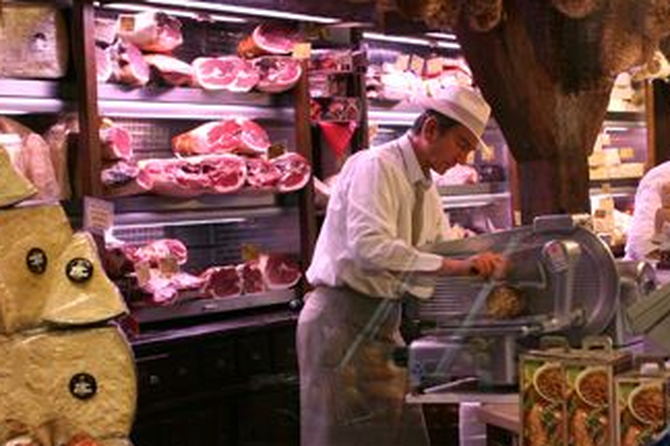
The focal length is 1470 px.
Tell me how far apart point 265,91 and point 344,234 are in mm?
1886

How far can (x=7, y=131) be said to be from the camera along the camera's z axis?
5.48m

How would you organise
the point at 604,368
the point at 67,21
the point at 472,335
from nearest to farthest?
the point at 604,368 → the point at 472,335 → the point at 67,21

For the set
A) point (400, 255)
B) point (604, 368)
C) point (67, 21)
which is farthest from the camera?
point (67, 21)

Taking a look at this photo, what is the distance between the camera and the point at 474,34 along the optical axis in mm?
3990

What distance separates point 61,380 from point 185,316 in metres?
2.88

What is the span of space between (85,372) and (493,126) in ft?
7.79

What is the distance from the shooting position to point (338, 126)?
274 inches

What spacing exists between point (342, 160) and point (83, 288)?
3725mm

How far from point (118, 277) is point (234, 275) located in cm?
73

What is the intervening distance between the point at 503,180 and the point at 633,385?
3.28m

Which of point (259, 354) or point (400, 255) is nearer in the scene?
point (400, 255)

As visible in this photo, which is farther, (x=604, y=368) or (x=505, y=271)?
(x=505, y=271)

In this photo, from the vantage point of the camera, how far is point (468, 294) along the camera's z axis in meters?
3.87

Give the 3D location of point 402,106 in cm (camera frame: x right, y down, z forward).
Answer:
(34, -58, 734)

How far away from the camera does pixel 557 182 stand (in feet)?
14.3

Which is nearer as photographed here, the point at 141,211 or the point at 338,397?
the point at 338,397

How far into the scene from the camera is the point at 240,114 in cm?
670

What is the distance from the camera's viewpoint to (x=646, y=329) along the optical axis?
271 centimetres

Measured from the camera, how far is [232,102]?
21.8ft

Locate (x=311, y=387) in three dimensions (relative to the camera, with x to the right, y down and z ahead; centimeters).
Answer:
(-8, 59, 523)

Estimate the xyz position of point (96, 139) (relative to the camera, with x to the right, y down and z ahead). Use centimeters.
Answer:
(-92, -32, 569)

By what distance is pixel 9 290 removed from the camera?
10.7 feet
